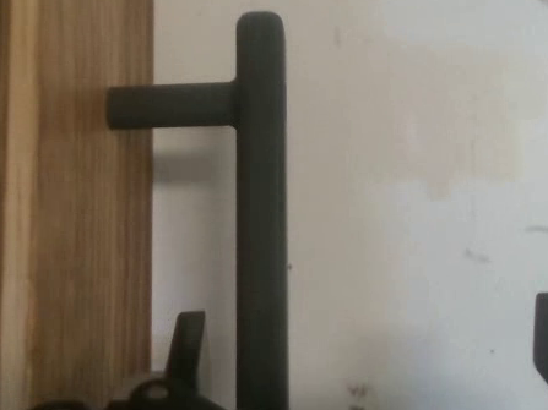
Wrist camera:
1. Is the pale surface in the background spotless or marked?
Marked and scuffed
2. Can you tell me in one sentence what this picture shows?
A close-up of a dark bar-style handle with a post joining it to a wood-grain surface, in front of a scuffed pale background, with dark gripper parts at the edges.
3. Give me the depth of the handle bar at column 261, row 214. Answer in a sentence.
The handle bar at column 261, row 214 appears at a camera distance of 0.212 m.
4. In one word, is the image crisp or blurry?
Blurry
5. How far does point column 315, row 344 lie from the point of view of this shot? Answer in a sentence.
The camera sees point column 315, row 344 at a depth of 0.276 m.
